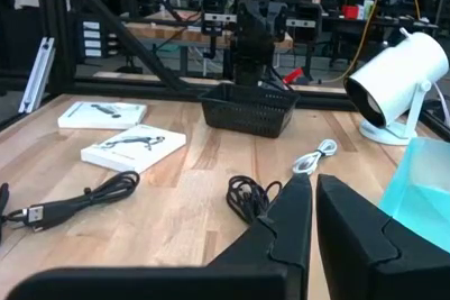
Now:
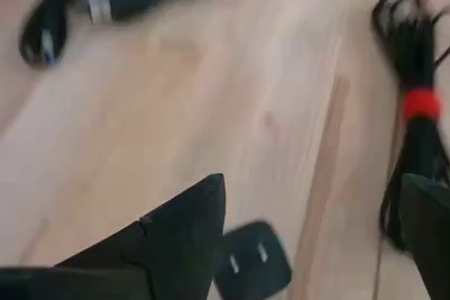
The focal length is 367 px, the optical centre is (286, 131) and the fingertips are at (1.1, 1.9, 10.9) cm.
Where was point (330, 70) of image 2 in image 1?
[202, 229]
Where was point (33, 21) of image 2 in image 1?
out of view
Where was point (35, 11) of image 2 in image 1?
out of view
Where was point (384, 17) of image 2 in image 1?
[233, 195]
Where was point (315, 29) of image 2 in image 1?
[190, 211]
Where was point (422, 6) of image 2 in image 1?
[256, 184]
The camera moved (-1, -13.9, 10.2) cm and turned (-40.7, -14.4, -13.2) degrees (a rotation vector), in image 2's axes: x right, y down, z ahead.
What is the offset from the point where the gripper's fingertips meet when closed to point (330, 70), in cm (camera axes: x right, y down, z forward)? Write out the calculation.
Same point in image 1: (202, 229)
Lens distortion: small
Without the rotation = (202, 229) rotated by (40.7, 14.4, 13.2) degrees = (307, -57)
Disparity in y = -57 - 70 = -127 px
Pixels from centre = -57 - 131 = -188 px
Depth = (focal length * move down - pixels from centre * move ahead) / disparity = (367 * (-13.9) - (-188) * 10.2) / (-127) = (-5101.3 - (-1917.6)) / (-127) = -3183.7 / (-127) = 25.1 cm
Right of the camera = (x - centre x) * depth / focal length = (330 - 286) * 25.1 / 367 = 3.0 cm
Down from the camera = (y - centre y) * depth / focal length = (70 - 131) * 25.1 / 367 = -4.2 cm
From the fingertips = (right, down, depth) - fingertips = (3.0, -4.2, 25.1) - (1.1, 1.9, 10.9) = (1.9, -6.1, 14.2) cm
Would the fingertips close on that exact spot? no
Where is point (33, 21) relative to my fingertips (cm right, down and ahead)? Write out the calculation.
Same point in image 1: out of view, so can't triangulate
Depth by eye ≈ 22.7 cm
Right of the camera ≈ -15.9 cm
Down from the camera ≈ -6.9 cm
From the fingertips = (right, down, depth) - fingertips = (-15.9, -6.9, 22.7) - (1.1, 1.9, 10.9) = (-17.0, -8.8, 11.8) cm
Would the fingertips close on that exact spot? no
